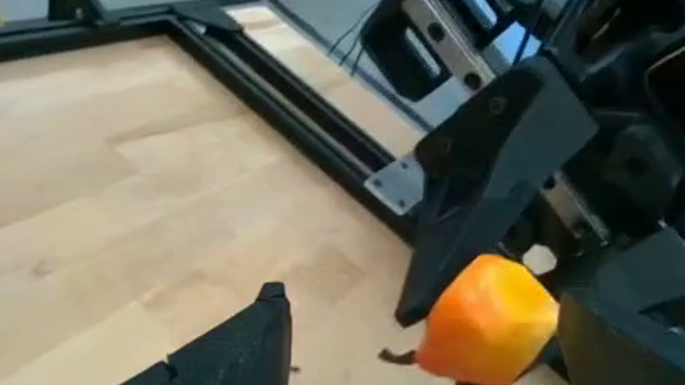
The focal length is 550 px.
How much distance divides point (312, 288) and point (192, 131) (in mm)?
191

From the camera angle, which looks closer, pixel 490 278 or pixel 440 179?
pixel 490 278

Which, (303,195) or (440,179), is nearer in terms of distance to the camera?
(440,179)

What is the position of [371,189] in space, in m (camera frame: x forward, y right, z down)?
(0.526, 0.028, -0.003)

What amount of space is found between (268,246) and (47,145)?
0.614 ft

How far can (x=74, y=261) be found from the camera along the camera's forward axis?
37.4 cm

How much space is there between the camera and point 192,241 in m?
0.425

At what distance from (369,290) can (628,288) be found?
1.055 feet

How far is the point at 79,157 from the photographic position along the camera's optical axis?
441mm

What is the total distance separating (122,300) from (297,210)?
174mm

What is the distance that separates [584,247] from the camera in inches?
6.98

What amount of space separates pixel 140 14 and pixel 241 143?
0.184m

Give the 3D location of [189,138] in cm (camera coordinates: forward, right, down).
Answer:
(50.6, -13.8, -4.8)

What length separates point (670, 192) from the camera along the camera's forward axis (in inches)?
6.35

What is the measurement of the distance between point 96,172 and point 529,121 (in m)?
0.375

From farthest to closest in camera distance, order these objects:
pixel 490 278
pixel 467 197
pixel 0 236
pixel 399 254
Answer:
pixel 399 254
pixel 0 236
pixel 467 197
pixel 490 278

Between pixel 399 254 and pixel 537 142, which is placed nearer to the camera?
pixel 537 142

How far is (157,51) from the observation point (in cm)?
57.9

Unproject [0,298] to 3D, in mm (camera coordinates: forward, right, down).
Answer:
(338, -207, 65)

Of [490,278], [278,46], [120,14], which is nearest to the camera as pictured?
[490,278]

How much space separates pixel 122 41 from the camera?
0.567 m

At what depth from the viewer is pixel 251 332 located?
0.277ft

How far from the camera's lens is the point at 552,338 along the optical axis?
120mm
